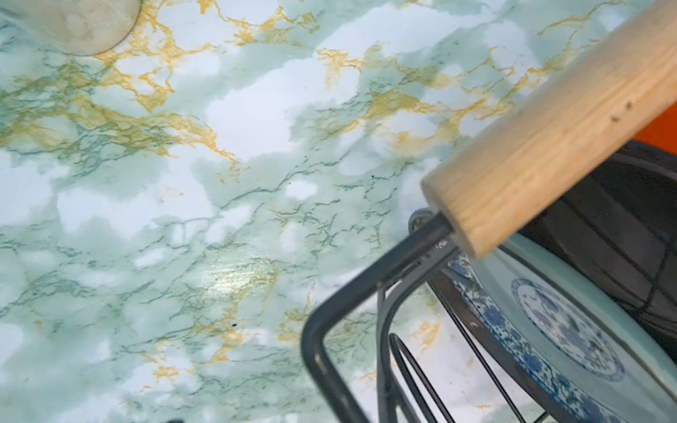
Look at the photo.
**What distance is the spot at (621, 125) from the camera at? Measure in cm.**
8 cm

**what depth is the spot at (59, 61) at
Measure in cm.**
29 cm

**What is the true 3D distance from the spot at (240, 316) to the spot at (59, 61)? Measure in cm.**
18 cm

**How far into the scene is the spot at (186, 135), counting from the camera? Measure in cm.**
29 cm

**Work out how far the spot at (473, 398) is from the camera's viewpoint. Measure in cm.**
28 cm

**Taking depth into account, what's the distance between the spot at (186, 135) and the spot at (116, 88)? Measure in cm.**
5 cm

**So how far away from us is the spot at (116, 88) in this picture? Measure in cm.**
29 cm

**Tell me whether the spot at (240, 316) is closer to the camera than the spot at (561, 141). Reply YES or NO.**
NO

